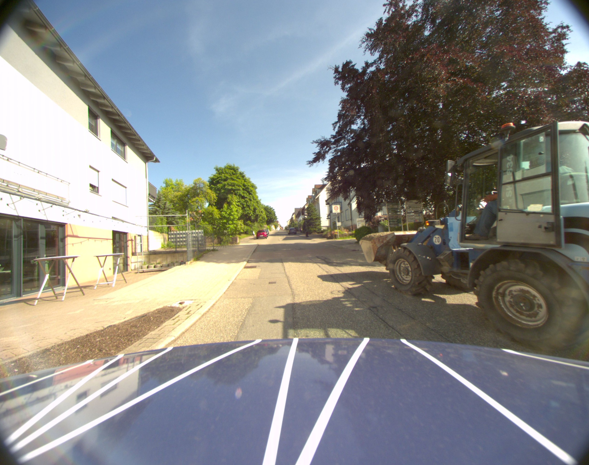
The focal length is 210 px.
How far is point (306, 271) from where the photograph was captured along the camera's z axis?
316 inches

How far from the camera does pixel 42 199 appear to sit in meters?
7.13

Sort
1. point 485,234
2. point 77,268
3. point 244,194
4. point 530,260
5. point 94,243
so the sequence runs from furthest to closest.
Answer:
point 244,194
point 94,243
point 77,268
point 485,234
point 530,260

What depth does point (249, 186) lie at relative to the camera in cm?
2986

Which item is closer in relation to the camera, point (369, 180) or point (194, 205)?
point (369, 180)

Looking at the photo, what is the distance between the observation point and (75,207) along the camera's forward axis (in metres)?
8.79

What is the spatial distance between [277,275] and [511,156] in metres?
6.37

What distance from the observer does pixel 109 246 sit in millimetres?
11064

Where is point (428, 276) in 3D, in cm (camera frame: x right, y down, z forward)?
(243, 79, 376)

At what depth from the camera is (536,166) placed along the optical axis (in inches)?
94.7

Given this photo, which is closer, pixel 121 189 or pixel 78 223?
pixel 78 223

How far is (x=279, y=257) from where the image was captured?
11.8 m

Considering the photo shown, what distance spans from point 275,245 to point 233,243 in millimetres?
4876

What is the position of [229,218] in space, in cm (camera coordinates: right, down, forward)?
(-679, -145, 2192)

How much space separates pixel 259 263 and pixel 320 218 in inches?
1299

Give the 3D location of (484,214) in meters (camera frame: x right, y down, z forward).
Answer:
(3.21, -0.31, 3.52)

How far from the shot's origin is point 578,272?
1.98m

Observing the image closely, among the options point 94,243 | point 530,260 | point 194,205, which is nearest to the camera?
point 530,260

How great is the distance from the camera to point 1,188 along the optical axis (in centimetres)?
586

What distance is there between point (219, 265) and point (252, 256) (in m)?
3.09

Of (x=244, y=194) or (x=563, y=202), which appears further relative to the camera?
(x=244, y=194)

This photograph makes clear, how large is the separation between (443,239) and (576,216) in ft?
6.71

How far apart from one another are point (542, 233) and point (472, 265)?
144cm
